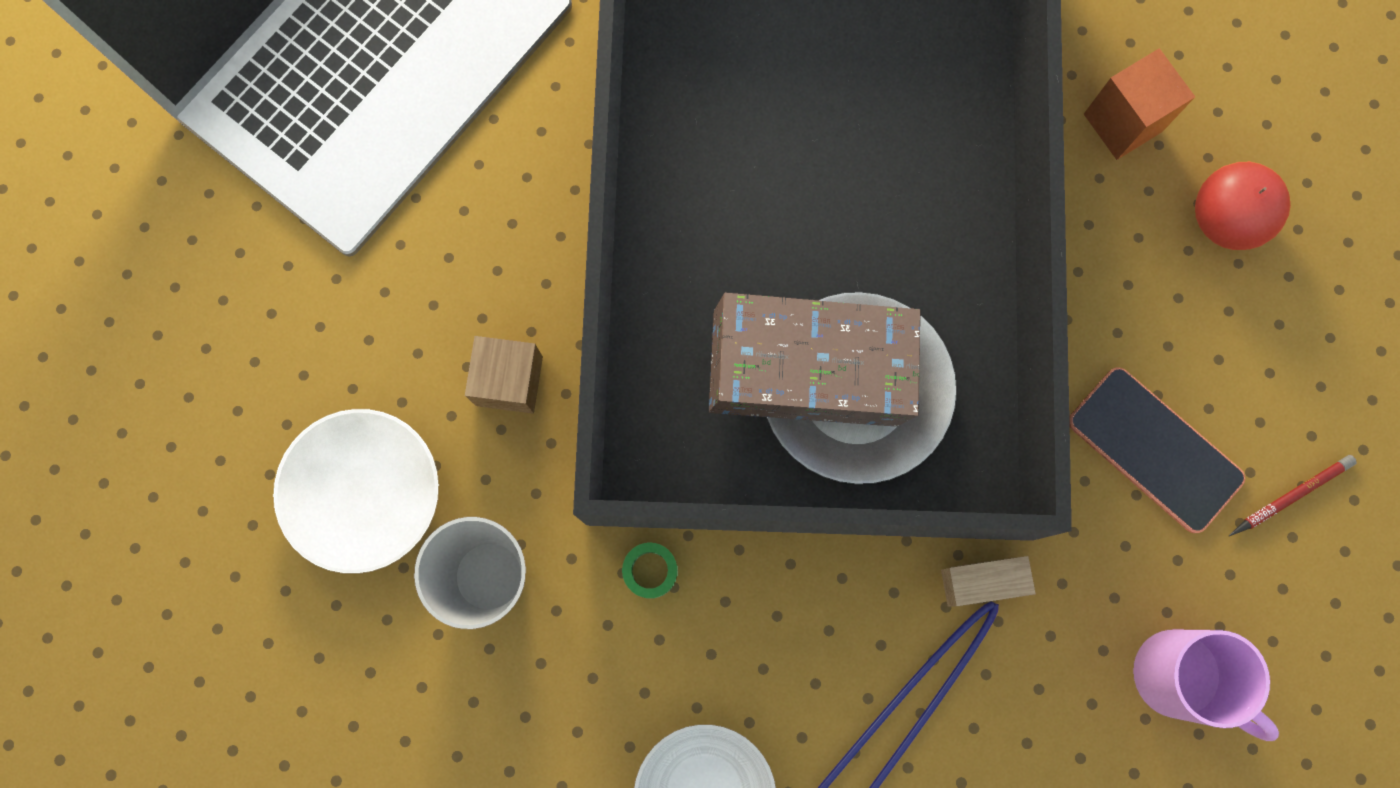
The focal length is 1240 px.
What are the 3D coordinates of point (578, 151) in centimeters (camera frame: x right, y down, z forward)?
(-11.6, -23.1, 117.5)

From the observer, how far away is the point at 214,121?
1.169 metres

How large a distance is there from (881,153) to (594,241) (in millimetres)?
311

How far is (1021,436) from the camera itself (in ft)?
3.644

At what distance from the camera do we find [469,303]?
114.9 centimetres

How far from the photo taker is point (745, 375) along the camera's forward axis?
1.035 meters

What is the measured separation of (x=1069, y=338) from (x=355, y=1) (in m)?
0.749

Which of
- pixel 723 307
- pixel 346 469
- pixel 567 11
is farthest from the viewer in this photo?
pixel 567 11

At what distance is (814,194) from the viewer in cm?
116.4

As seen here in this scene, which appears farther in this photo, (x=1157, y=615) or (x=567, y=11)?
(x=567, y=11)

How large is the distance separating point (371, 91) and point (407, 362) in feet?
0.867

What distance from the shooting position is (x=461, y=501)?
111.6cm

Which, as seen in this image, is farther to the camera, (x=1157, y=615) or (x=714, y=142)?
(x=714, y=142)

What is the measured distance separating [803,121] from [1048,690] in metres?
0.567

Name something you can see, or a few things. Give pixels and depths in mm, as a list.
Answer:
- cube (504,374): 1081 mm

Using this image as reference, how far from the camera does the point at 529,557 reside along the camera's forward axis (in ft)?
3.630

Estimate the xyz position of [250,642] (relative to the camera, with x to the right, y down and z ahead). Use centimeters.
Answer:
(-39.8, 22.0, 109.3)

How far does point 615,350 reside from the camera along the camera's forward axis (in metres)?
1.137
